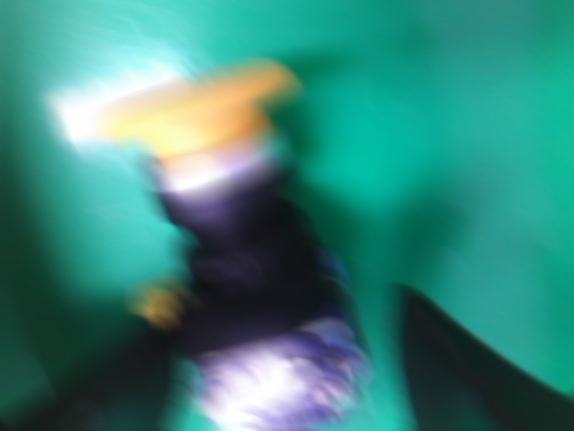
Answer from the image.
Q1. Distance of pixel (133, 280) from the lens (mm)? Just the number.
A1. 126

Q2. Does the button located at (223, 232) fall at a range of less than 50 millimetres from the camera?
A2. no

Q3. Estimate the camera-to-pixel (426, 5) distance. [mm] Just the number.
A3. 110

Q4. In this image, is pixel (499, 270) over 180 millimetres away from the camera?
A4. no

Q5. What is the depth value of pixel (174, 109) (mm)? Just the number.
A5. 81

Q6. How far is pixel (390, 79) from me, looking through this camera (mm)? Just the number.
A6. 115

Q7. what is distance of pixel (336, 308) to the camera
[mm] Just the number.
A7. 100

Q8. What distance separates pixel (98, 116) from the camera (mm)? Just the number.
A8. 113

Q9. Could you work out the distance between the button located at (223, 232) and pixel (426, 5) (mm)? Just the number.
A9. 72

